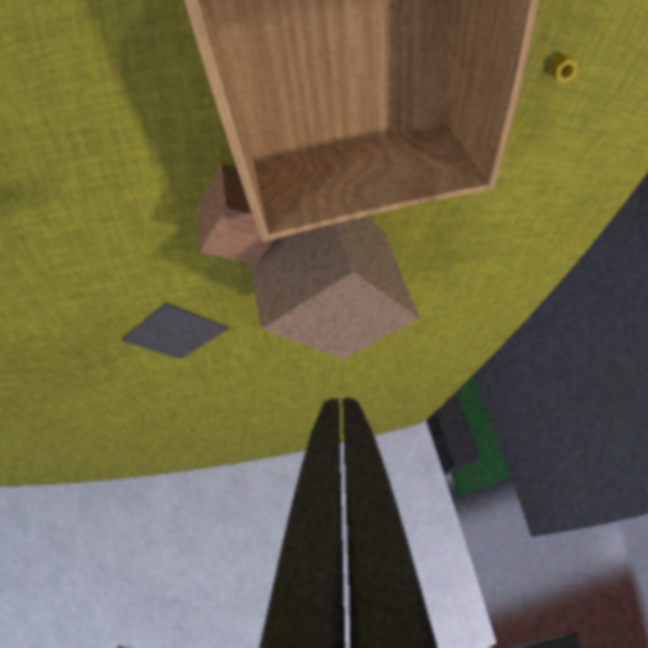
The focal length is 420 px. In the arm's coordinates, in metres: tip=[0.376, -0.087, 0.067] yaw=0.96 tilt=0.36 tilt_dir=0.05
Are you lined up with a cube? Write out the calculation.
Cube: at (228, 221)
Going straight down, the gripper lands at: (272, 142)
Offset right in the picture ≈ -0.031 m
Offset up in the picture ≈ -0.018 m
Picture right, in the arm's axes = (cos(yaw), sin(yaw)) = (cos(0.96), sin(0.96)) = (0.574, 0.819)
Picture up, in the arm's axes = (-sin(yaw), cos(yaw)) = (-0.819, 0.574)
Move = offset right × picture right + offset up × picture up = -0.031 × (0.574, 0.819) + (-0.018) × (-0.819, 0.574) = (-0.003, -0.036) m
Goal = tip + move = (0.376, -0.087) + (-0.003, -0.036) = (0.373, -0.123) m
Distance to move = √((-0.003)² + (-0.036)²) = 0.036 m
Lined up (within 0.02 m)? 0.036 ≥ 0.02, so no
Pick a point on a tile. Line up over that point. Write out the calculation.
Tile: at (174, 332)
Going straight down, the gripper lands at: (272, 142)
Offset right in the picture ≈ -0.112 m
Offset up in the picture ≈ -0.169 m
Picture right, in the arm's axes = (cos(yaw), sin(yaw)) = (cos(0.96), sin(0.96)) = (0.574, 0.819)
Picture up, in the arm's axes = (-sin(yaw), cos(yaw)) = (-0.819, 0.574)
Move = offset right × picture right + offset up × picture up = -0.112 × (0.574, 0.819) + (-0.169) × (-0.819, 0.574) = (0.074, -0.189) m
Goal = tip + move = (0.376, -0.087) + (0.074, -0.189) = (0.450, -0.276) m
Distance to move = √(0.074² + (-0.189)²) = 0.203 m
Lined up before the move (within 0.02 m)? 0.203 ≥ 0.02, so no
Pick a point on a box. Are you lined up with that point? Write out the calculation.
Box: at (332, 287)
Going straight down, the gripper lands at: (272, 142)
Offset right in the picture ≈ 0.013 m
Offset up in the picture ≈ -0.038 m
Picture right, in the arm's axes = (cos(yaw), sin(yaw)) = (cos(0.96), sin(0.96)) = (0.574, 0.819)
Picture up, in the arm's axes = (-sin(yaw), cos(yaw)) = (-0.819, 0.574)
Move = offset right × picture right + offset up × picture up = 0.013 × (0.574, 0.819) + (-0.038) × (-0.819, 0.574) = (0.039, -0.011) m
Goal = tip + move = (0.376, -0.087) + (0.039, -0.011) = (0.415, -0.098) m
Distance to move = √(0.039² + (-0.011)²) = 0.041 m
Lined up (within 0.02 m)? 0.041 ≥ 0.02, so no
